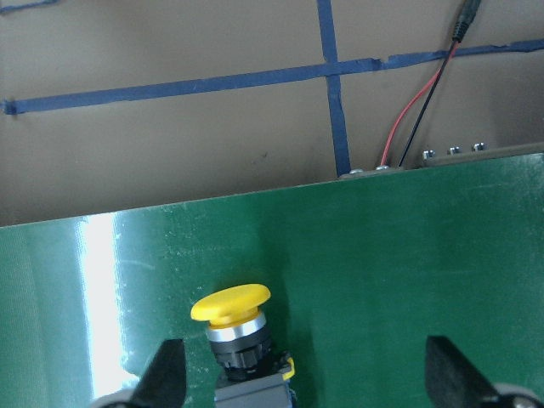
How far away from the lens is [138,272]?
0.696 feet

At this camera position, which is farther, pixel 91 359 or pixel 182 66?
pixel 182 66

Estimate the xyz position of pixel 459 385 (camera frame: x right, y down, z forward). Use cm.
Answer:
(5.6, 5.4, 11.8)

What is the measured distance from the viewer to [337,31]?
28.9cm

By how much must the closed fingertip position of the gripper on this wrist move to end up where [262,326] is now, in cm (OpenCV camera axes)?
(-1.8, 0.4, 3.8)

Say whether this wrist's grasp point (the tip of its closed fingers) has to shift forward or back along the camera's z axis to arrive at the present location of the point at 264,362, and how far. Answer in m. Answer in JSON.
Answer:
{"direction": "forward", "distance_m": 0.037}

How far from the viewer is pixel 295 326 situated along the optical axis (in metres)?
0.209

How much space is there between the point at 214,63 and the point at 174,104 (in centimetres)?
4.2

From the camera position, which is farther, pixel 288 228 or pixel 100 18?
pixel 100 18

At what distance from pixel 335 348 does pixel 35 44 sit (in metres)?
0.299

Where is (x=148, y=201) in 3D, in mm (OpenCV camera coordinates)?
(-90, -2, 285)

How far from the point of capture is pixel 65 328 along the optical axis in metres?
0.211

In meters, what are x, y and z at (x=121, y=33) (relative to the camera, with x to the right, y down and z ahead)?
(-0.112, -0.126, 0.292)

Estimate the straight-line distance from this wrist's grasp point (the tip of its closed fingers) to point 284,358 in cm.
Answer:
4.9

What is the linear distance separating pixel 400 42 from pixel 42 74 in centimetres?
26.4

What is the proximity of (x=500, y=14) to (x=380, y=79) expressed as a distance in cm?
10.1

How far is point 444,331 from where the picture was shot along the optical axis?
0.681 ft

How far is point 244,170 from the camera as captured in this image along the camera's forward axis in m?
0.284

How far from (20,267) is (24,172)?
0.104 m

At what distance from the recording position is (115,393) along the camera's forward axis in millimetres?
208

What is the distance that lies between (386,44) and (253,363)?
0.234 meters

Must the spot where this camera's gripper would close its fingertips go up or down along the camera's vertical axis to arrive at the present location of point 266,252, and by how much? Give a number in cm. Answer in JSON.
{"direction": "up", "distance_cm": 3.1}

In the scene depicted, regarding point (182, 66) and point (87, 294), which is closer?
point (87, 294)

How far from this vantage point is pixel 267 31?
0.290 m

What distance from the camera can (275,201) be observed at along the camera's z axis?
8.35 inches
